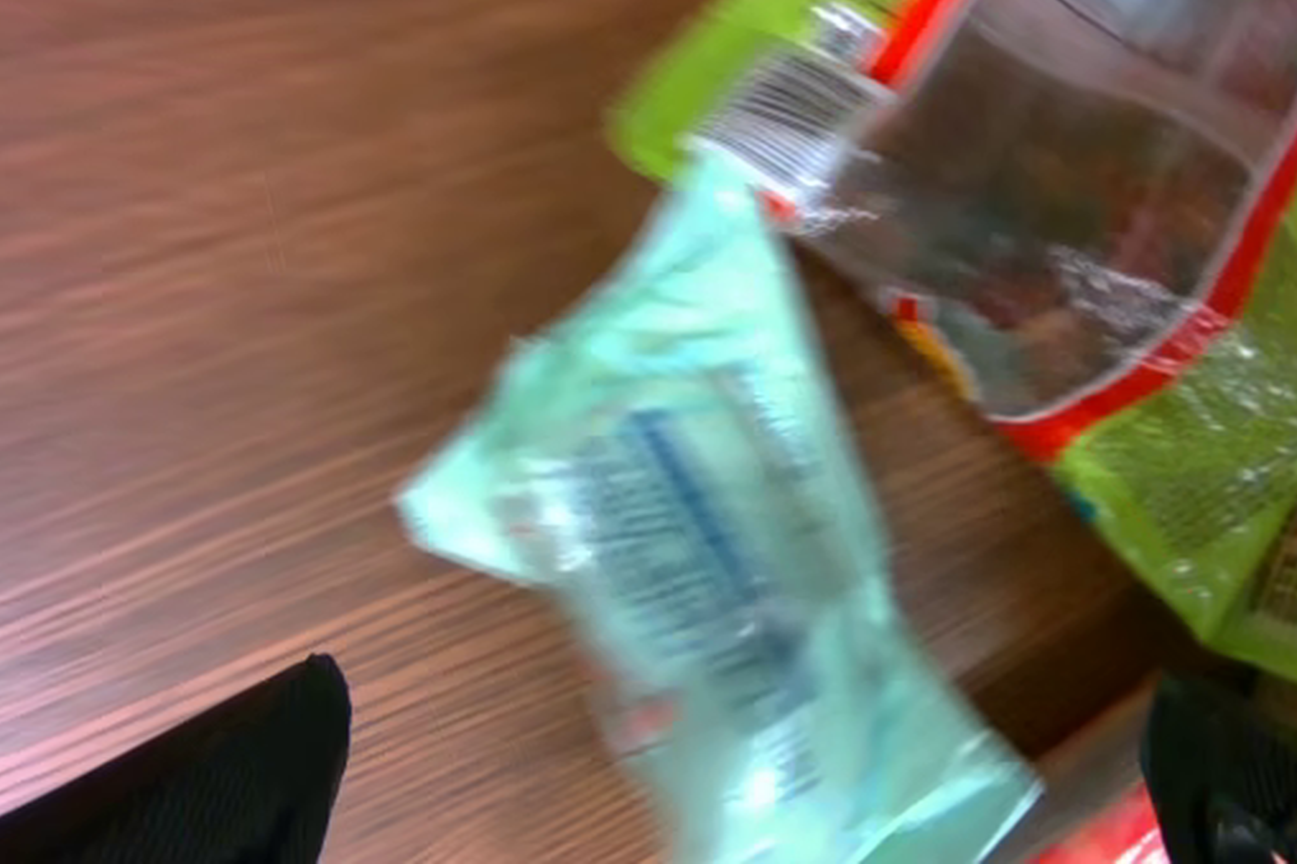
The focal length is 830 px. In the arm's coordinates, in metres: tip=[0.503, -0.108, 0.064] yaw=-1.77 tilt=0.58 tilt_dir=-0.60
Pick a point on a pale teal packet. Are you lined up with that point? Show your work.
Pale teal packet: pixel (643, 485)
Where the gripper would land: (695, 653)
Gap right in the picture ≈ -0.008 m
Gap up in the picture ≈ 0.025 m
Picture right, in the arm's axes = (cos(yaw), sin(yaw)) = (cos(-1.77), sin(-1.77)) = (-0.198, -0.980)
Picture up, in the arm's axes = (-sin(yaw), cos(yaw)) = (0.980, -0.198)
Move = gap right × picture right + gap up × picture up = -0.008 × (-0.198, -0.980) + 0.025 × (0.980, -0.198) = (0.026, 0.003) m
Goal = tip + move = (0.503, -0.108) + (0.026, 0.003) = (0.529, -0.105) m
Distance to move = √(0.026² + 0.003²) = 0.026 m
Lined up (within 0.02 m)? 0.026 ≥ 0.02, so no
